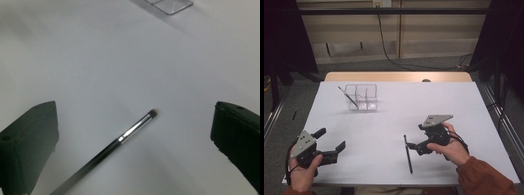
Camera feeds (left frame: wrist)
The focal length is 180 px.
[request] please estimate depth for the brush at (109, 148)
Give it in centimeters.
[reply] The brush at (109, 148) sits about 16.6 centimeters away.
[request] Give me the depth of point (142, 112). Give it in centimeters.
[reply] I'd estimate 18.9 centimeters.
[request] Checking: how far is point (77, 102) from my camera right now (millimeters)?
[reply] About 196 millimeters from the camera.
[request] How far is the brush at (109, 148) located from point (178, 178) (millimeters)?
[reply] It comes to 66 millimeters.
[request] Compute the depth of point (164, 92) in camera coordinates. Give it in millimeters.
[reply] 203 millimeters.
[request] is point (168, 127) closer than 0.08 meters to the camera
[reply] no
